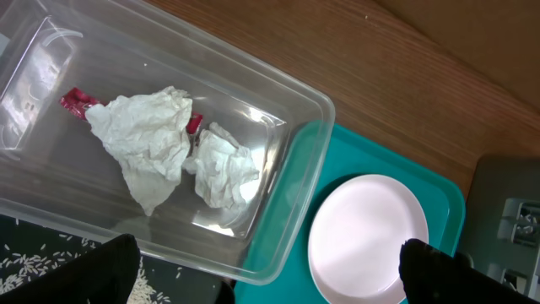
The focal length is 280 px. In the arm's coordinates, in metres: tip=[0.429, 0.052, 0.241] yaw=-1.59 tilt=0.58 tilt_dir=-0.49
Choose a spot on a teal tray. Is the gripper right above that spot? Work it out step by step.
Teal tray: pixel (357, 157)
Where the gripper would land: (212, 193)
Offset right in the picture ≈ 0.203 m
Offset up in the picture ≈ 0.045 m
Picture right, in the arm's axes = (cos(yaw), sin(yaw)) = (cos(-1.59), sin(-1.59)) = (-0.019, -1.000)
Picture up, in the arm's axes = (-sin(yaw), cos(yaw)) = (1.000, -0.019)
Move = offset right * picture right + offset up * picture up = 0.203 * (-0.019, -1.000) + 0.045 * (1.000, -0.019) = (0.041, -0.204) m
New position = tip + move = (0.429, 0.052) + (0.041, -0.204) = (0.470, -0.152) m
Distance to move = sqrt(0.041^2 + (-0.204)^2) = 0.208 m
Lined up (within 0.02 m)? 0.208 >= 0.02, so no
